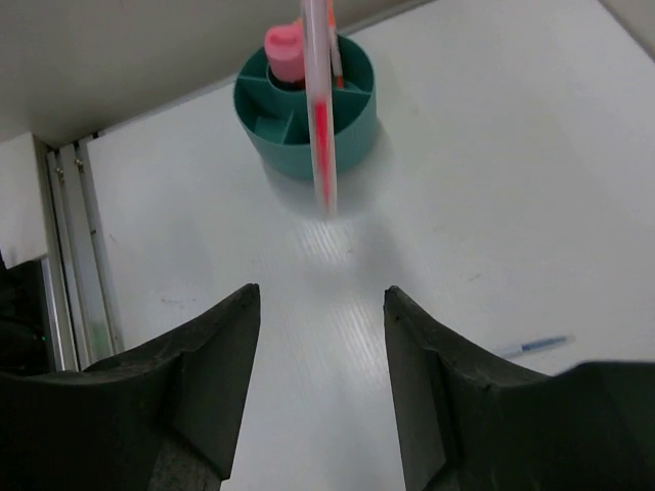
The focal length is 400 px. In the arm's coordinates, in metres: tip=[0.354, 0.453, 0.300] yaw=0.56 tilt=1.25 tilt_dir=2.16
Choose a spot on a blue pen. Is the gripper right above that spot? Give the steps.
Blue pen: at (515, 350)
Spot straight below the gripper: (362, 363)
Gap right in the image ≈ 0.149 m
Gap up in the image ≈ 0.010 m
Image right, in the arm's axes = (cos(yaw), sin(yaw)) = (cos(0.56), sin(0.56)) = (0.847, 0.531)
Image up, in the arm's axes = (-sin(yaw), cos(yaw)) = (-0.531, 0.847)
Move = gap right * image right + gap up * image up = 0.149 * (0.847, 0.531) + 0.010 * (-0.531, 0.847) = (0.121, 0.088) m
New position = tip + move = (0.354, 0.453) + (0.121, 0.088) = (0.475, 0.541) m
Length of the move = sqrt(0.121^2 + 0.088^2) = 0.150 m
Lined up (within 0.02 m)? 0.150 >= 0.02, so no
